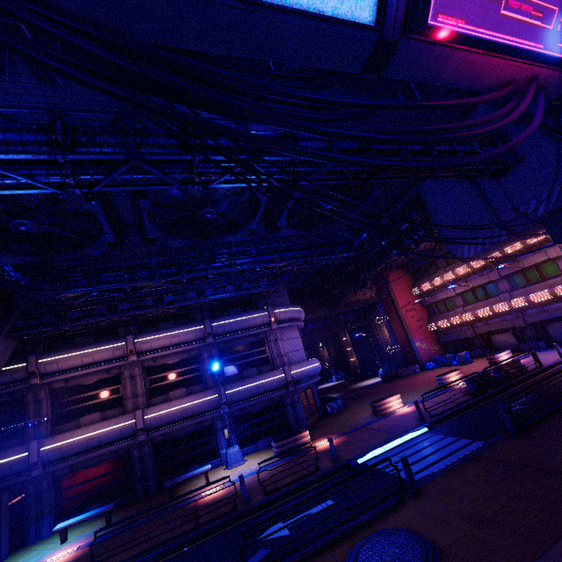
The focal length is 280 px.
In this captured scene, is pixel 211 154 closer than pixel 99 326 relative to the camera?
Yes

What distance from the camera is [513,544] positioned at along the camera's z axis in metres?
5.90

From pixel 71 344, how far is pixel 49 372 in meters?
1.95

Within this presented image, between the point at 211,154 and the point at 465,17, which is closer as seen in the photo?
the point at 465,17

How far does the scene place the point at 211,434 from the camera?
1870 centimetres

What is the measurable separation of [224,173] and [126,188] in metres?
2.29

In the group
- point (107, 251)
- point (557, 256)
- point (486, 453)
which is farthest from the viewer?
point (557, 256)

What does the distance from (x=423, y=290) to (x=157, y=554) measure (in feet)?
111

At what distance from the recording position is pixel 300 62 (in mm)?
3686

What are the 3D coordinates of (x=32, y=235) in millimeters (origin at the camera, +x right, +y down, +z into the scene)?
(-9337, -1696, 10539)

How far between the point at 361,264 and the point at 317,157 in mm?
23227

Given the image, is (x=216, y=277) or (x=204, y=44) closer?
(x=204, y=44)

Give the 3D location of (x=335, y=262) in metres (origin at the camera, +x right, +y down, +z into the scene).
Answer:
(5.09, -1.67, 26.05)

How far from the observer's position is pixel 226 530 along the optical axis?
10266mm

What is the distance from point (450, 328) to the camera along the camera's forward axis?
3284cm

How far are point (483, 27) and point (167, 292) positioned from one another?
57.6 feet

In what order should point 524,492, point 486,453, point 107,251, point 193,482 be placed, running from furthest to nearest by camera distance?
point 193,482 → point 107,251 → point 486,453 → point 524,492

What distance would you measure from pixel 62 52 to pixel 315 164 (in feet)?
20.5

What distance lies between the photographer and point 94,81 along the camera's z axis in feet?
7.72

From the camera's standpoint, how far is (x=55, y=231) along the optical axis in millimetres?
10438

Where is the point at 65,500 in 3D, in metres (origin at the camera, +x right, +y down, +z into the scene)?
(-11.85, 12.09, 15.45)

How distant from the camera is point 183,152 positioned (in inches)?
258

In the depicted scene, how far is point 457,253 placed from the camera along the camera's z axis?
50.6ft
